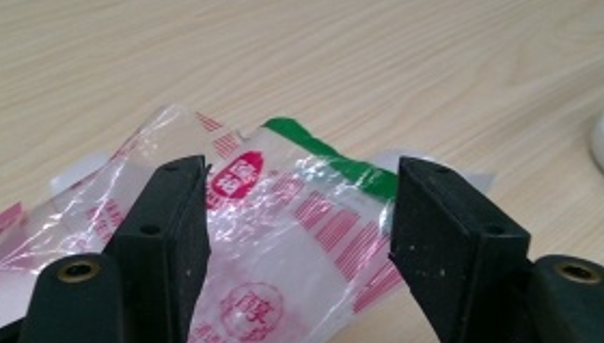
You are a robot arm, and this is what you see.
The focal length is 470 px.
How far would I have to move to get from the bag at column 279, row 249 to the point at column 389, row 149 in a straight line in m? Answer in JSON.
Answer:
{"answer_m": 0.123}
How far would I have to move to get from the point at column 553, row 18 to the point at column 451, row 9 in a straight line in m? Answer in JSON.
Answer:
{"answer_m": 0.074}
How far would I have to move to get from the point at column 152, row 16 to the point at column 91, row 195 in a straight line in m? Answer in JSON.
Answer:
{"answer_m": 0.236}
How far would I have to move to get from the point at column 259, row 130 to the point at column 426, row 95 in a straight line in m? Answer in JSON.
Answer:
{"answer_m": 0.142}
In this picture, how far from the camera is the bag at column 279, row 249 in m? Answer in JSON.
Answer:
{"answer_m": 0.155}
